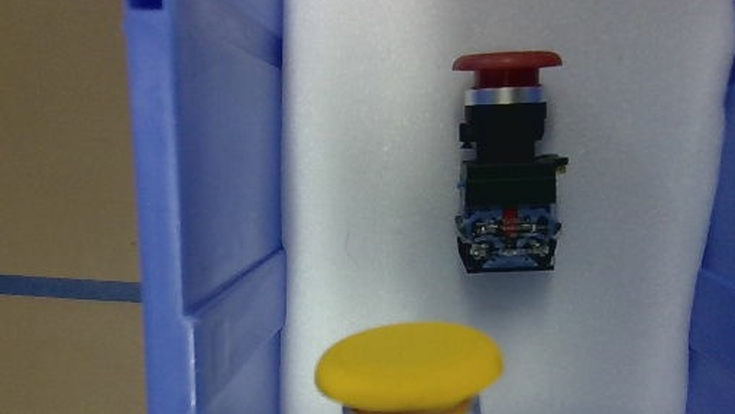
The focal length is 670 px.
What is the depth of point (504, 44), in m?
0.258
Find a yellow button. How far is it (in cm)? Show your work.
Position in the image: (402, 368)
Edges: (317, 367), (501, 367)
Apparent span = 501 - 317 = 184 px
Real span ≈ 4.0 cm
Distance from the camera = focal length · real span / apparent span = 670 · 4.0 / 184 = 14.6 cm
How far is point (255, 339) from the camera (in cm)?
23.8
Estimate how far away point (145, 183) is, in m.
0.168
